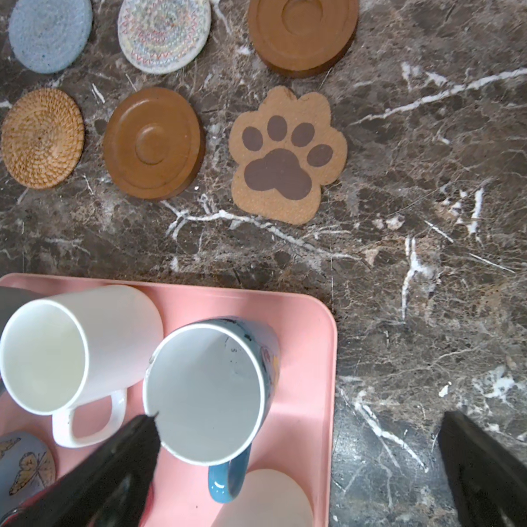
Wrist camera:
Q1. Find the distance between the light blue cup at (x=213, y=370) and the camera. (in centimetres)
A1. 25.4 centimetres or so.

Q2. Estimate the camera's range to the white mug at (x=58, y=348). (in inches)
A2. The camera is 10.1 inches from the white mug at (x=58, y=348).

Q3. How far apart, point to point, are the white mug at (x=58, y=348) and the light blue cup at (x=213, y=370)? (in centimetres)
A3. Close to 13.6 centimetres.

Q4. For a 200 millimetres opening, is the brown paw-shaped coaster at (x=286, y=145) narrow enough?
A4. Yes.

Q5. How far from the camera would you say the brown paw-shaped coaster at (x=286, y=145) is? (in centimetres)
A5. Close to 28.5 centimetres.

